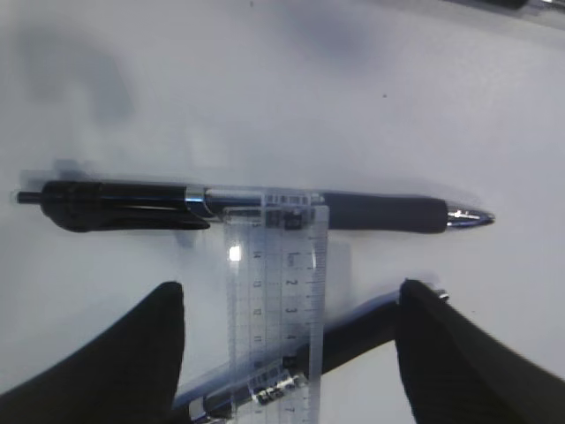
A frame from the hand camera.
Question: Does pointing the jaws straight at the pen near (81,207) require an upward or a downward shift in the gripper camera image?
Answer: up

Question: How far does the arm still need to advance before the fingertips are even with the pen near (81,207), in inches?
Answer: 0.8 in

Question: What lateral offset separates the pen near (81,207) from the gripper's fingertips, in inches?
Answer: left by 2.5 in

